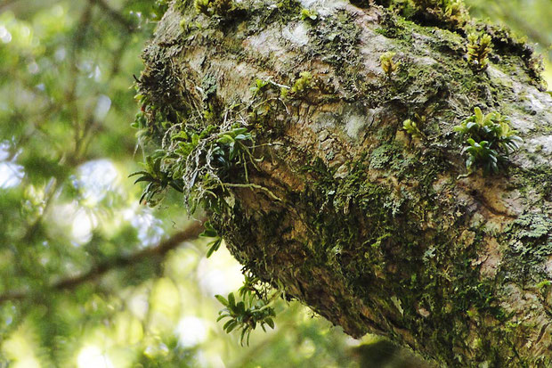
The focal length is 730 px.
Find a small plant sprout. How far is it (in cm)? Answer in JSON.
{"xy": [487, 141], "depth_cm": 50.6}
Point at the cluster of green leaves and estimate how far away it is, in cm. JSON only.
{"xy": [198, 163], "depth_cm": 58.4}
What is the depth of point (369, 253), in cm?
54.1
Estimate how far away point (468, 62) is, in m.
0.564
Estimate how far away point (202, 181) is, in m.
0.578
